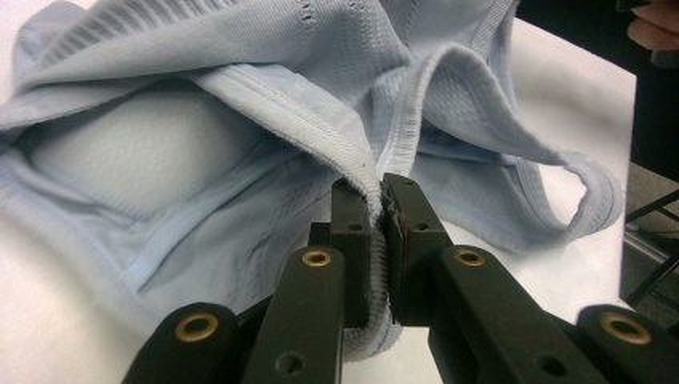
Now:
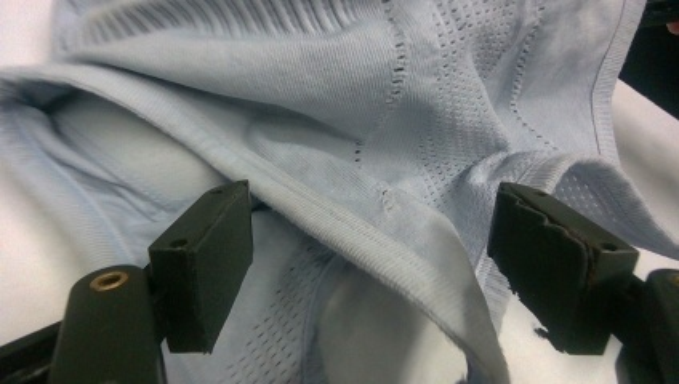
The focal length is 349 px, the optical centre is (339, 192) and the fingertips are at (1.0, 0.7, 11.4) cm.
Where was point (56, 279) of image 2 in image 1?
[65, 309]
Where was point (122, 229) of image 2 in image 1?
[106, 242]
